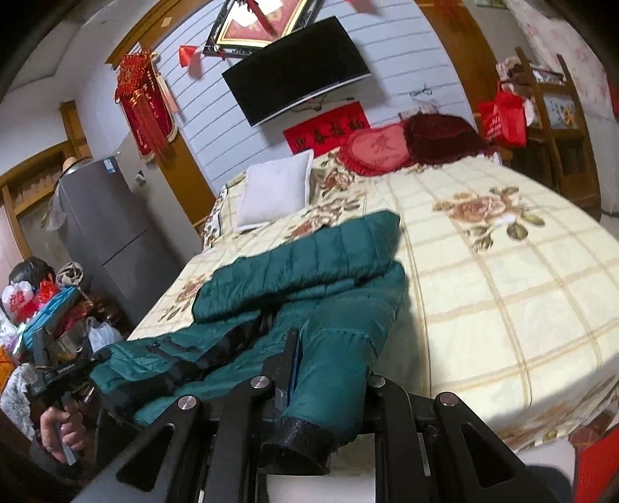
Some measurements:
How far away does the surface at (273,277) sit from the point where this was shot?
About 371 millimeters.
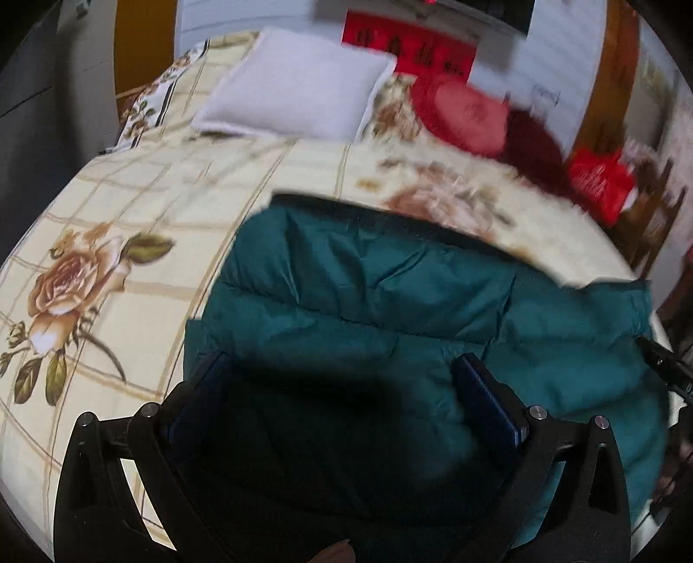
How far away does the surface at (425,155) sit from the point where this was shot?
About 631 millimeters.
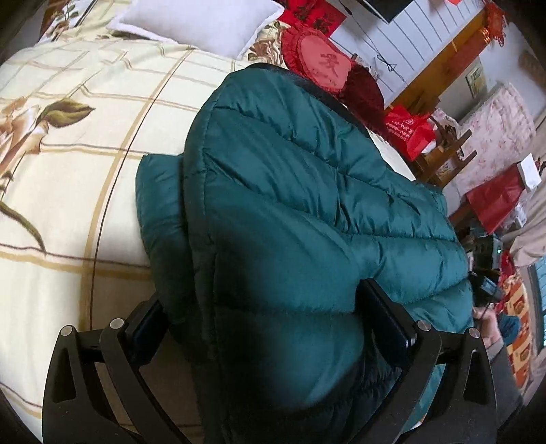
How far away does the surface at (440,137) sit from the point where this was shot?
About 960 millimeters.
